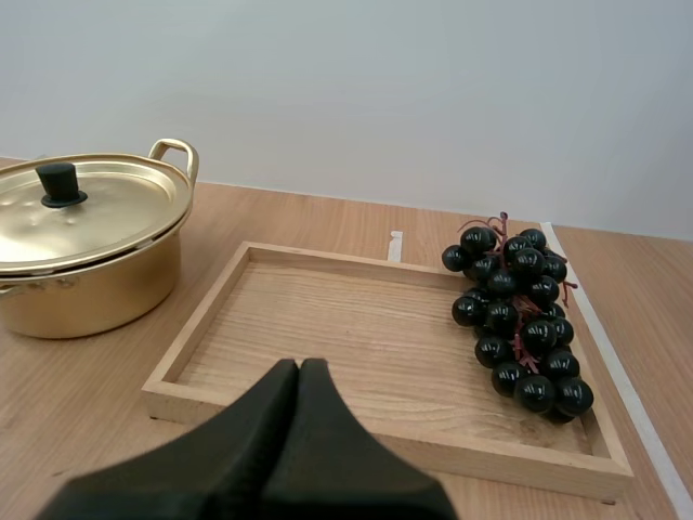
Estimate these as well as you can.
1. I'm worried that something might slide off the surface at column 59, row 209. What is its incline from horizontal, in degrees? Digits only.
10
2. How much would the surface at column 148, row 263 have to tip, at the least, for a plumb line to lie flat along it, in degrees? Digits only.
19
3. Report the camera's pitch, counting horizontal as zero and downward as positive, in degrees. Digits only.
35
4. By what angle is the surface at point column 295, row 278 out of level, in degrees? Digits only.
1
